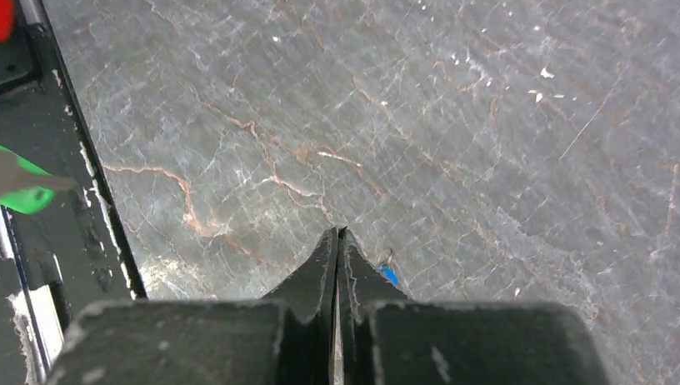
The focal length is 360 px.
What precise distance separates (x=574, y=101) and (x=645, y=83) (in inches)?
2.65

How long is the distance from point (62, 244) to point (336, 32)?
0.846ft

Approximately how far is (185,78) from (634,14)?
1.294 feet

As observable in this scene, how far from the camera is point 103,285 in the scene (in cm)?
23.6

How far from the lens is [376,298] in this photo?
79mm

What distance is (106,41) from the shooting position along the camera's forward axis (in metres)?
0.292

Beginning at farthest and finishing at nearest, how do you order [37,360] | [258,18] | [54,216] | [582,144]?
[258,18]
[582,144]
[54,216]
[37,360]

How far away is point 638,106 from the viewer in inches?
11.55

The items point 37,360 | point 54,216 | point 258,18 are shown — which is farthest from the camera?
point 258,18

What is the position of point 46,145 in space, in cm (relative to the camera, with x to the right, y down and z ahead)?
(-21.5, -3.4, 26.2)

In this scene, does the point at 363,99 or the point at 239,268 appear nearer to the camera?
the point at 239,268

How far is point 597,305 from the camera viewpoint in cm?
24.5

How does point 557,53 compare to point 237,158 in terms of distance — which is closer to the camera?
point 237,158

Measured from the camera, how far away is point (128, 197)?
25.5 cm

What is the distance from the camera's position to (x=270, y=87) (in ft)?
0.935

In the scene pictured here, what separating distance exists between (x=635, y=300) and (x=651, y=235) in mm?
51

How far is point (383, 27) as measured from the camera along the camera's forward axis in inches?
12.05

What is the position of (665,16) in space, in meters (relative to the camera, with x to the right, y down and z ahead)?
(0.292, -0.158, 0.322)

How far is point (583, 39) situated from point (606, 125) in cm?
8.3

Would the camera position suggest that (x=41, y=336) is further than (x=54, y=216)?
No

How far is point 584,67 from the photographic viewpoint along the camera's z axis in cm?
30.3

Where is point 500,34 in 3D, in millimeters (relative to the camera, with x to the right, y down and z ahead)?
(138, -136, 309)

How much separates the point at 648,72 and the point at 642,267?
0.169 meters
